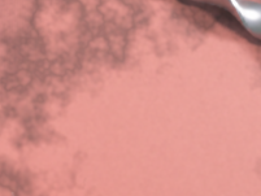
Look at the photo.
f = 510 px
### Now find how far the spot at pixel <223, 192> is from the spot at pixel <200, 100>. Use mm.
30

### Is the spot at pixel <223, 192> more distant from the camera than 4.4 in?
Yes.

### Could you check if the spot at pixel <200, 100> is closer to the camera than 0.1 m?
No.

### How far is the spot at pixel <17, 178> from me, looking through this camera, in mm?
148

